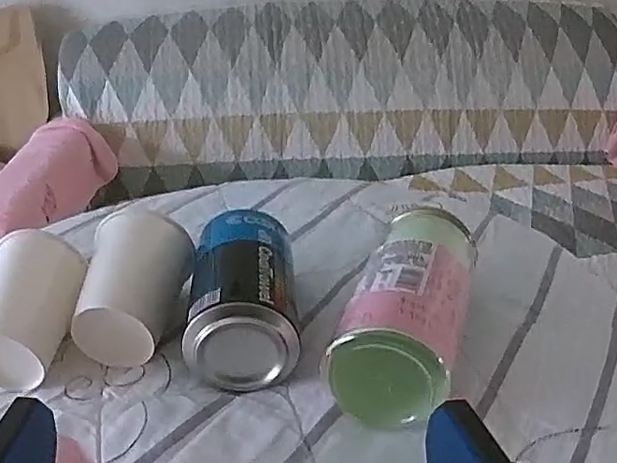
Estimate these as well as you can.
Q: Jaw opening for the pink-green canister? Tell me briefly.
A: About 5.8 cm, judging by the image.
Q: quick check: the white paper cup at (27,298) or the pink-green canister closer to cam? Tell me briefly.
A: The closer one is the pink-green canister.
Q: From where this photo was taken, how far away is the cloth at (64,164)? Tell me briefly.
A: About 119.3 cm from the camera.
